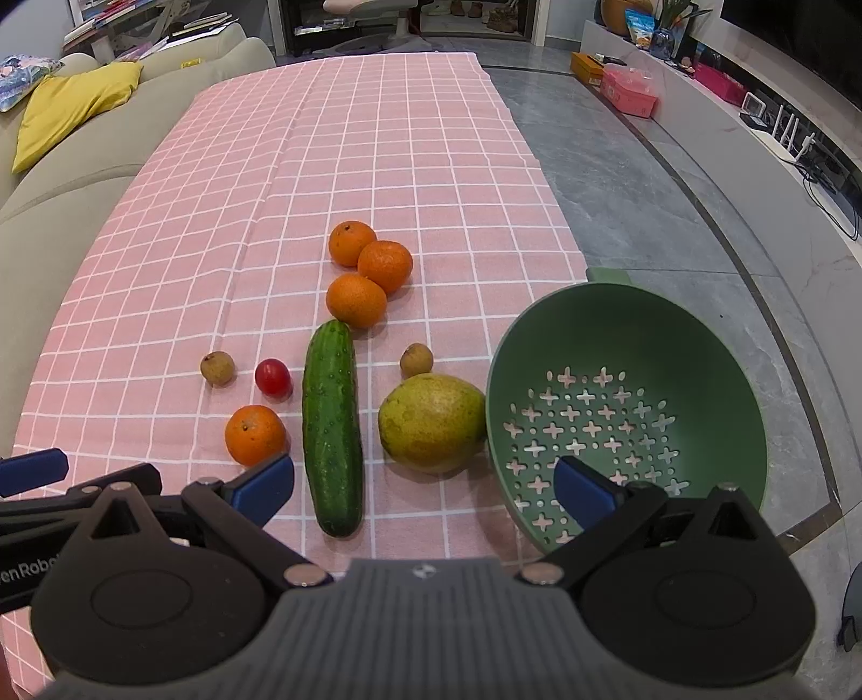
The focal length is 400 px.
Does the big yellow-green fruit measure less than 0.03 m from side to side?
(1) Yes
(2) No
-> (2) No
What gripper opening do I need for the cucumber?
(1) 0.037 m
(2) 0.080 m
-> (1) 0.037 m
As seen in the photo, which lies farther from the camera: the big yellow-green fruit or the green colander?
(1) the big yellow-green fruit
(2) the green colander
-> (2) the green colander
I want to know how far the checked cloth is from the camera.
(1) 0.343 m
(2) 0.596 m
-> (1) 0.343 m
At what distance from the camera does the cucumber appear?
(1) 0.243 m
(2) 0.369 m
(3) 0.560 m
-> (1) 0.243 m
